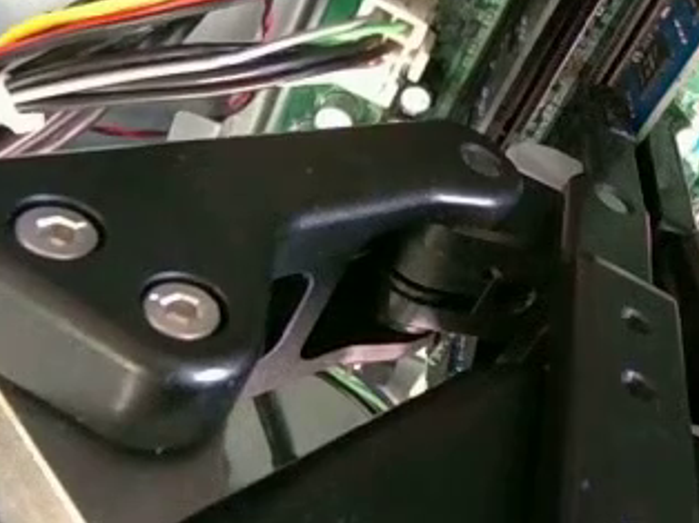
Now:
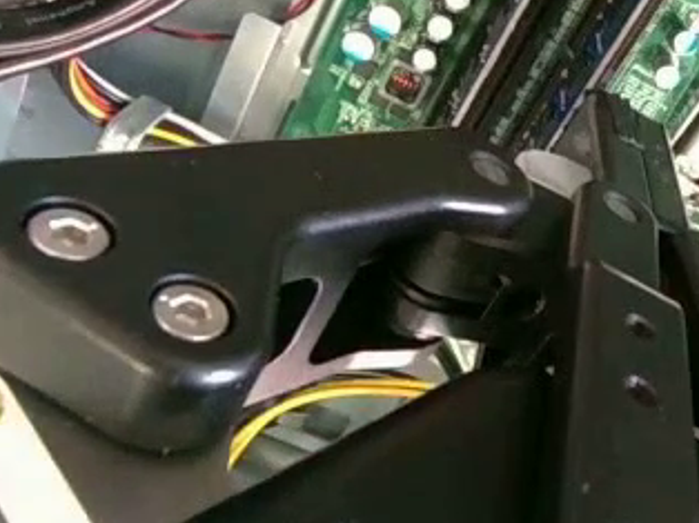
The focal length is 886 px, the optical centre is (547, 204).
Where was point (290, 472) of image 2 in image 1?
on the gripper
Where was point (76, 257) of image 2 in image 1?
on the gripper
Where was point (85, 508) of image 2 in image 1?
on the gripper
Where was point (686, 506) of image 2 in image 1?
on the gripper
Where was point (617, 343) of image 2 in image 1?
on the gripper
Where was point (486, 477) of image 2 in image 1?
on the gripper
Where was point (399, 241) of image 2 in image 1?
on the gripper
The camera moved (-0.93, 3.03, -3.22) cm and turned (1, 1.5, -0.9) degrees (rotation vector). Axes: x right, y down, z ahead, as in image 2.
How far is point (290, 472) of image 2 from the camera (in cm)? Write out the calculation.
In image 1: it moves with the camera, so can't triangulate
Depth by eye ≈ 6.9 cm
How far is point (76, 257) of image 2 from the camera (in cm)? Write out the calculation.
In image 1: it moves with the camera, so can't triangulate
Depth by eye ≈ 7.3 cm
